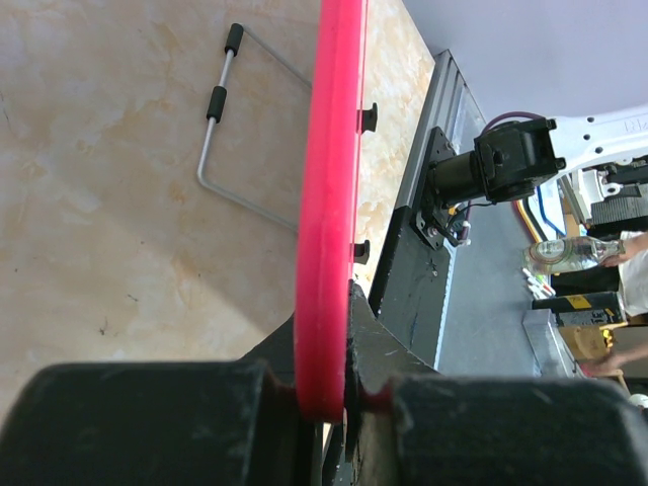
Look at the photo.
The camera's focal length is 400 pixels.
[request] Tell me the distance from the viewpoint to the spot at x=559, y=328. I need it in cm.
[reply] Roughly 77.7 centimeters.
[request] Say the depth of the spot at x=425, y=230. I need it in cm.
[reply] Roughly 49.7 centimeters.
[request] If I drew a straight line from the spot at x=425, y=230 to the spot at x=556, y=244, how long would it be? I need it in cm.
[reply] Roughly 42.9 centimeters.
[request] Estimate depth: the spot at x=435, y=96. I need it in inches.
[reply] Roughly 24.7 inches.
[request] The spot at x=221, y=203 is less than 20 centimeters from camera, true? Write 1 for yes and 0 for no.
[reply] 0
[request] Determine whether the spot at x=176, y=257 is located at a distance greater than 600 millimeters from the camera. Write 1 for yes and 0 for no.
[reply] 0
